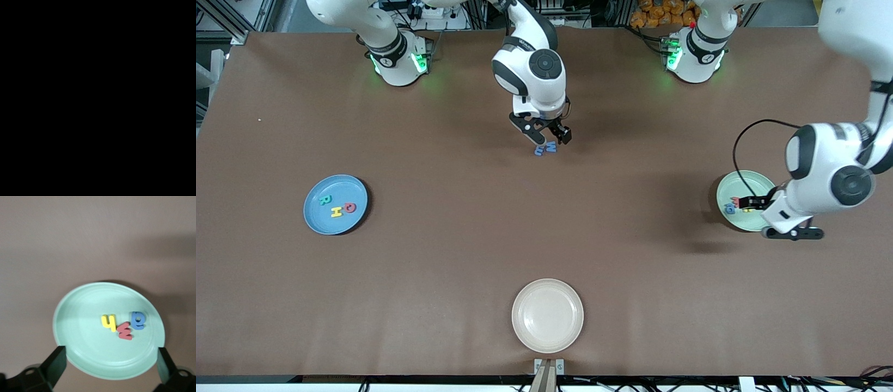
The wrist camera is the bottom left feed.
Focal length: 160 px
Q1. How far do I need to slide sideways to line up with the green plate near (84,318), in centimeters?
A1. 6.1 cm left

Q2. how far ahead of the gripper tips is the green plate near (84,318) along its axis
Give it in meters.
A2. 0.136 m

